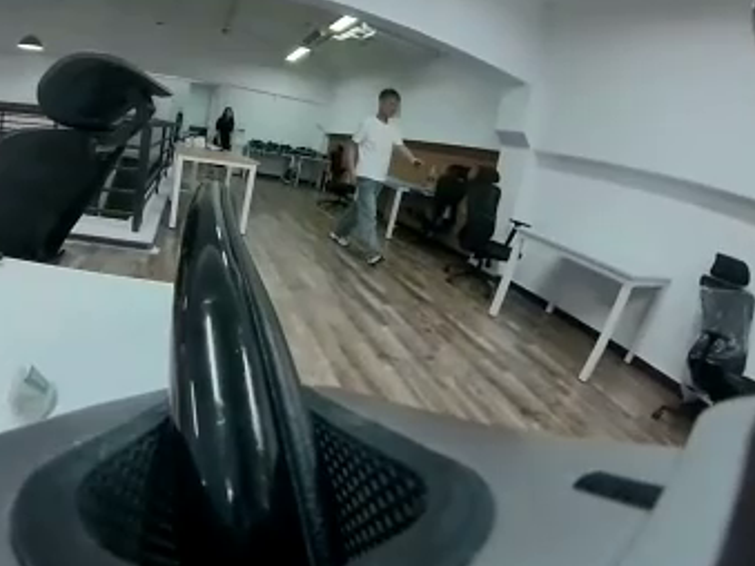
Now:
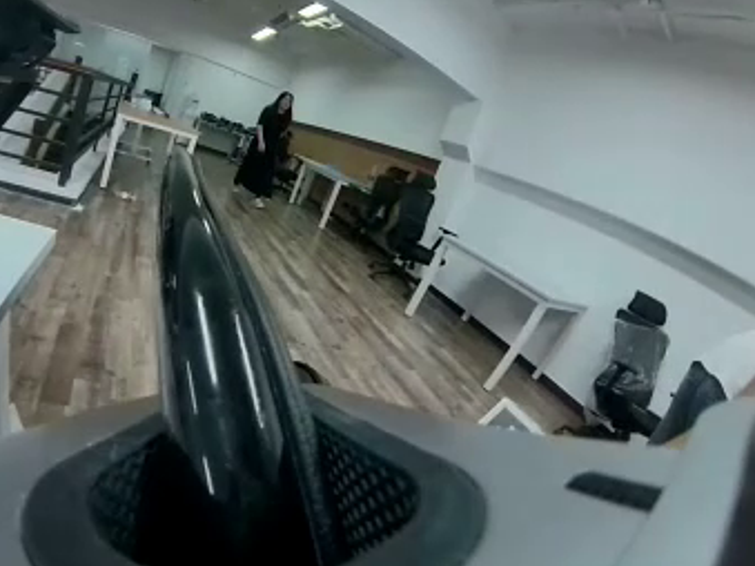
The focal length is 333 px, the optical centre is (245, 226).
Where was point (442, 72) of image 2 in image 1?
[485, 62]
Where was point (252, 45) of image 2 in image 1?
[288, 67]
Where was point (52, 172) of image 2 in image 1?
[122, 219]
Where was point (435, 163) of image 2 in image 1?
[494, 155]
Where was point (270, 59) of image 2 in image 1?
[308, 77]
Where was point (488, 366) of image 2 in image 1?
[581, 356]
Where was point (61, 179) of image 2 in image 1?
[134, 225]
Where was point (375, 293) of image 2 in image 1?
[455, 297]
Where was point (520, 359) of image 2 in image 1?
[611, 345]
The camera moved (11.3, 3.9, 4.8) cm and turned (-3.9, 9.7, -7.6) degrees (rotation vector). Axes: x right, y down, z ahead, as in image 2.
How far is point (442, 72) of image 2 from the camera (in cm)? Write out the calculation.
Same point in image 1: (485, 62)
Lens distortion: too large to triangulate
Depth by eye ≈ 281.1 cm
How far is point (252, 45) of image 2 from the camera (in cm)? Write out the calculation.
Same point in image 1: (288, 67)
Lens distortion: too large to triangulate
Depth by eye ≈ 492.6 cm
